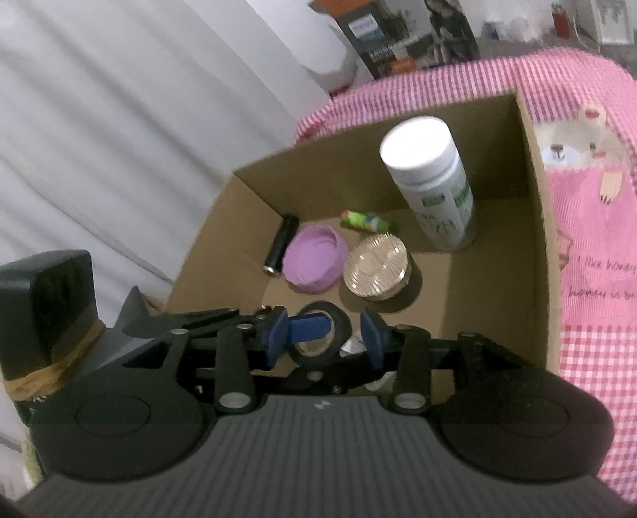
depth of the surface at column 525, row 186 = 0.214 m
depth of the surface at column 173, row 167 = 1.020 m
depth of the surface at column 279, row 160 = 0.299 m
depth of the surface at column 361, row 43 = 0.896 m
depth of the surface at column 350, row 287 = 0.241 m
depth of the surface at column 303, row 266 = 0.334 m
